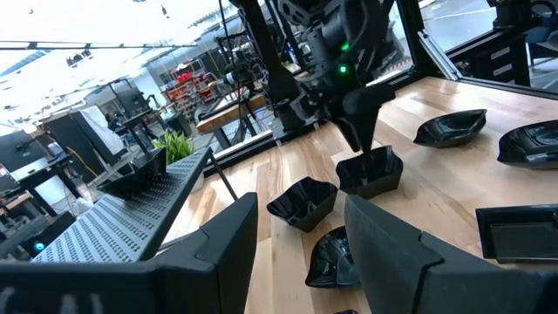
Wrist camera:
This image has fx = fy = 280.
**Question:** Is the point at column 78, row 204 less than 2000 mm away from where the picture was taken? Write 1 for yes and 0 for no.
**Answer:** 0

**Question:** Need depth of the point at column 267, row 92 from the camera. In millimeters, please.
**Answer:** 695 mm

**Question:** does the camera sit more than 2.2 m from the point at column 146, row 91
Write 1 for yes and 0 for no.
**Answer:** 1

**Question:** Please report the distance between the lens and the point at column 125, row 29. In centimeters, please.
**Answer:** 399.7 cm

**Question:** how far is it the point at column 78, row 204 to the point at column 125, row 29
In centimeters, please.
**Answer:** 252.0 cm

